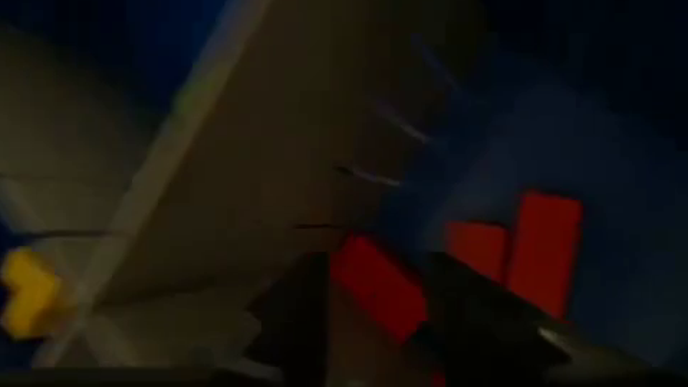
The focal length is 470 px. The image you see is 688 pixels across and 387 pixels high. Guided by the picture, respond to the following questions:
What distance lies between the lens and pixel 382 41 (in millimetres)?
177

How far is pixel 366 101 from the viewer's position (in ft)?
0.640

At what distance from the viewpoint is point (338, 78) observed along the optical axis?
0.169 metres

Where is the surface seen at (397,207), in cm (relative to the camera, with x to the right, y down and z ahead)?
(3.3, 0.9, 29.0)

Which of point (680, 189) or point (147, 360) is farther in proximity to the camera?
point (680, 189)

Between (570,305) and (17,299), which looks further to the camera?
(17,299)

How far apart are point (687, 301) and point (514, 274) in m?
0.080

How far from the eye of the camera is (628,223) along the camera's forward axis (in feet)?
0.794

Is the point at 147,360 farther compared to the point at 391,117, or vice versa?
the point at 391,117

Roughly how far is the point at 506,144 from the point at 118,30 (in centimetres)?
32.7

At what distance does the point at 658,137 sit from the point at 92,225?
262 mm

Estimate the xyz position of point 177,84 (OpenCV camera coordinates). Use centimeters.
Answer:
(-13.1, -8.6, 36.2)

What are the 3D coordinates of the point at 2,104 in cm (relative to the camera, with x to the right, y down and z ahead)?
(-16.1, -4.2, 21.4)

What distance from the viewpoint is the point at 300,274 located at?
9.1 centimetres

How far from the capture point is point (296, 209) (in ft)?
0.661

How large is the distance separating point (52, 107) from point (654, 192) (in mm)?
317

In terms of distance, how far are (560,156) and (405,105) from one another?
0.095 metres

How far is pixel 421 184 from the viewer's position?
28.4cm

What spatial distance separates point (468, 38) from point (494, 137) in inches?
2.41

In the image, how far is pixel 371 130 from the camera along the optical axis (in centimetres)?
21.3

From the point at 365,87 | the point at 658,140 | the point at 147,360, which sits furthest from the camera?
the point at 658,140

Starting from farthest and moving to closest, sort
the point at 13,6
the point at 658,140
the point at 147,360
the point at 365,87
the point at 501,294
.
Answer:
the point at 13,6, the point at 658,140, the point at 365,87, the point at 147,360, the point at 501,294

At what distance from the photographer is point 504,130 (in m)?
0.267
